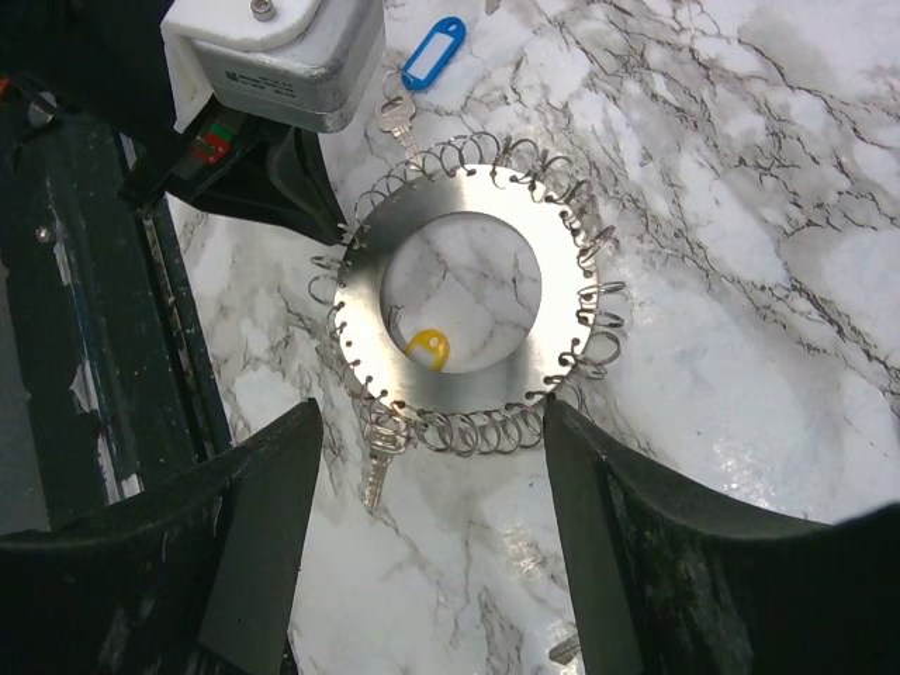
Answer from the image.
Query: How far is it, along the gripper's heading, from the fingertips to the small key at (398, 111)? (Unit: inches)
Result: 9.0
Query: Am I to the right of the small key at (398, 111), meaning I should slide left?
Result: yes
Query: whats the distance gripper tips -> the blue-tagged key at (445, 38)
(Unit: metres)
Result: 0.256
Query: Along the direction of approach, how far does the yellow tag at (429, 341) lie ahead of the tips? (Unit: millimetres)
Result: 107
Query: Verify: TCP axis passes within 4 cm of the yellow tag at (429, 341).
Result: no
